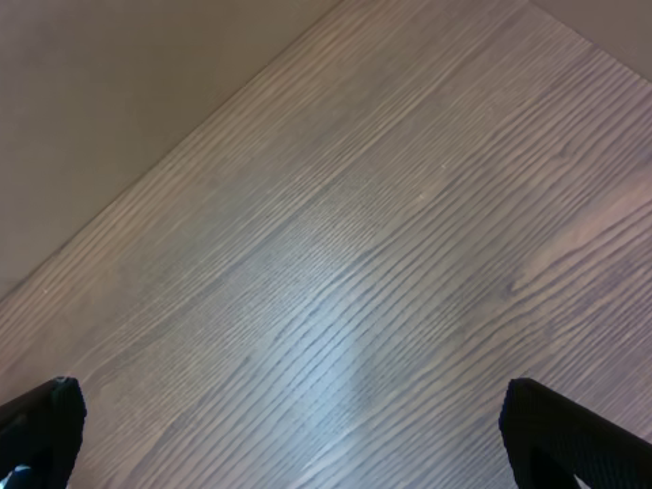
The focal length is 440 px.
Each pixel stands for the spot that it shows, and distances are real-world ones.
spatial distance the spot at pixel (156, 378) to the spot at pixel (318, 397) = 17.8 cm
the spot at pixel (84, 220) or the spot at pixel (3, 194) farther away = The spot at pixel (84, 220)
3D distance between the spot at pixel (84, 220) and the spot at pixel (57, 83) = 19.9 cm
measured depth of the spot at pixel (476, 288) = 45.4 cm
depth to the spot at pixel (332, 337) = 45.7 cm
